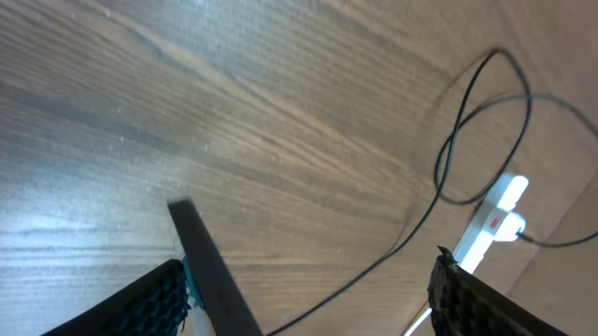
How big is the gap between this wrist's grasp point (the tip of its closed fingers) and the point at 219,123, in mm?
197

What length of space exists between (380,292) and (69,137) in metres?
0.463

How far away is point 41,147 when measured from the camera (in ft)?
0.708

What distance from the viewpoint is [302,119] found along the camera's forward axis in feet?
0.983

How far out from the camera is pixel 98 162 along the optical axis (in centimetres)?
23.6

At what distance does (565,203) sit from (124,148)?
0.876 m

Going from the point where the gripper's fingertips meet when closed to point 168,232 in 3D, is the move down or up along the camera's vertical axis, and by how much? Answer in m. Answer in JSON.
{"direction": "down", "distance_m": 0.027}

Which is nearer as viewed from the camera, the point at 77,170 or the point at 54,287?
the point at 77,170

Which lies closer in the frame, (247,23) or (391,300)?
(247,23)

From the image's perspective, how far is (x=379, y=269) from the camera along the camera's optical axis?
0.464 metres

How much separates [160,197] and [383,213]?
281mm

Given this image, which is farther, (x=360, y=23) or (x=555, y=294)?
(x=555, y=294)

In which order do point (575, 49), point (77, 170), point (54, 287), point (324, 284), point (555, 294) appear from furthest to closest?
point (555, 294) > point (575, 49) > point (324, 284) > point (54, 287) > point (77, 170)

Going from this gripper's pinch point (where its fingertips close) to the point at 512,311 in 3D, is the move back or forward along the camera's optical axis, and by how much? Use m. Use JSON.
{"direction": "back", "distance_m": 0.032}

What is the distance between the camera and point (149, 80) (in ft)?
0.749

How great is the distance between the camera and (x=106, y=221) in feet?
0.841

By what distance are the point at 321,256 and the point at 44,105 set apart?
0.319 m

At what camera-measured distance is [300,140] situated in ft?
1.011

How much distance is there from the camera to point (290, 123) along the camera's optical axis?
11.64 inches

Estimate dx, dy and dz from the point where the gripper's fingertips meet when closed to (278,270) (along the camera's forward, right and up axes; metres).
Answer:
(0.274, -0.024, -0.090)

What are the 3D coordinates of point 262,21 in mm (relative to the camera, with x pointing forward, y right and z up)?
(247, -31, 120)

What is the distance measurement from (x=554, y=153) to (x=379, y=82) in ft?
1.523

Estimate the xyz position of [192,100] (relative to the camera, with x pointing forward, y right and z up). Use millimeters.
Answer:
(247, -88, 56)

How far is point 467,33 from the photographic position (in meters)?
0.349

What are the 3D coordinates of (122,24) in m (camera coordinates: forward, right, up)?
(0.208, -0.122, 0.100)

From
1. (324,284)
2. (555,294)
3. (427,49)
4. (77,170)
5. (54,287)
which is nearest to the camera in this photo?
(77,170)

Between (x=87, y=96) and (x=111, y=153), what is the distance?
4.5 centimetres
